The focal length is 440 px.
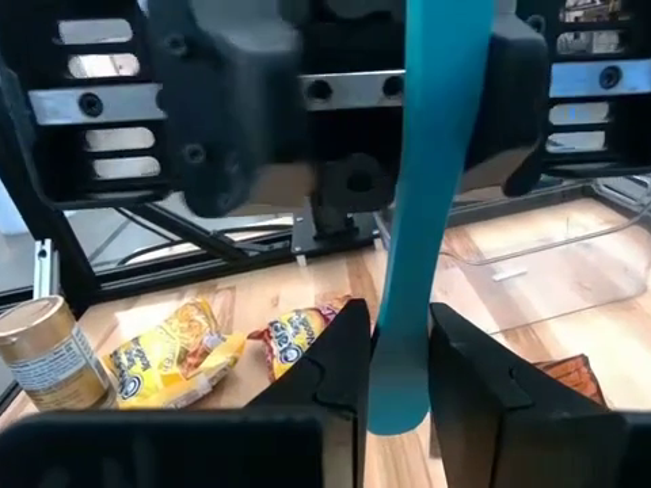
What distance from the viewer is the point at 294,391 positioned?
6.4 cm

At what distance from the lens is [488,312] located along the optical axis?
392 mm

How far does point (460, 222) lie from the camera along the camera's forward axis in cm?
61.0

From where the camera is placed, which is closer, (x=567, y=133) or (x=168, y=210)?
(x=567, y=133)

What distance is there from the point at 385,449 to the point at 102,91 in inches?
11.47

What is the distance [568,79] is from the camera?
120 mm

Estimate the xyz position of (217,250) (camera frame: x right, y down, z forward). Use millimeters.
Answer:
(-148, 9, 623)

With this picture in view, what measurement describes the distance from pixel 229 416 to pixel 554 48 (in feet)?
0.429

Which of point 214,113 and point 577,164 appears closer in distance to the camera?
point 214,113

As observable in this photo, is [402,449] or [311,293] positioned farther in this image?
[311,293]

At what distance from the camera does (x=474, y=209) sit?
61.0cm

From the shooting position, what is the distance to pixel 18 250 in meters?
3.176

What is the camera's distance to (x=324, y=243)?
61.3 cm

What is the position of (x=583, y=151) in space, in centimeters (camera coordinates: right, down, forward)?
(8.2, -3.0, 13.4)

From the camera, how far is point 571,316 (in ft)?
1.290

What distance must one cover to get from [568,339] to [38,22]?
40.4 centimetres

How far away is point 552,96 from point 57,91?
137mm
